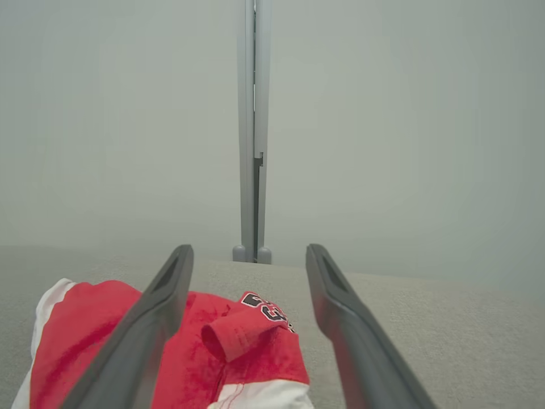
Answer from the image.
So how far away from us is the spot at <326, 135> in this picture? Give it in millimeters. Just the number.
683

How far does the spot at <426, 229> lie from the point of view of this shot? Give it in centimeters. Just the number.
72.7

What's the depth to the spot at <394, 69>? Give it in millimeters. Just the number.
628

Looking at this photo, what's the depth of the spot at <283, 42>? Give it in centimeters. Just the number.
63.3

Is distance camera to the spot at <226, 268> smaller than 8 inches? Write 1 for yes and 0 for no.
0

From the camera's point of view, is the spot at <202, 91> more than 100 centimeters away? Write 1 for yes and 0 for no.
0

